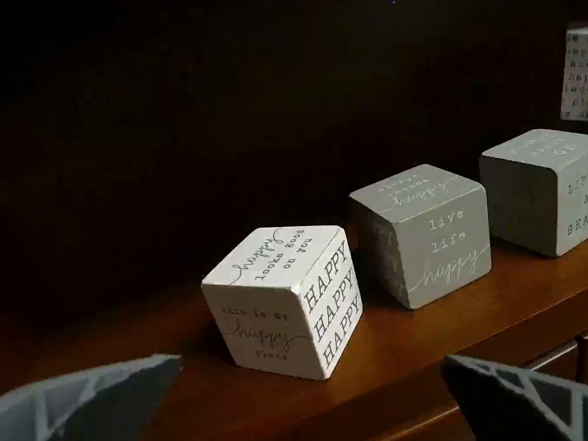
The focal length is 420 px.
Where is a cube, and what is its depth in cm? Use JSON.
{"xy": [283, 299], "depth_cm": 25.1}
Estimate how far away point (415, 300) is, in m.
0.310
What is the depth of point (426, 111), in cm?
50.7
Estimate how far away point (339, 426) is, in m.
0.260
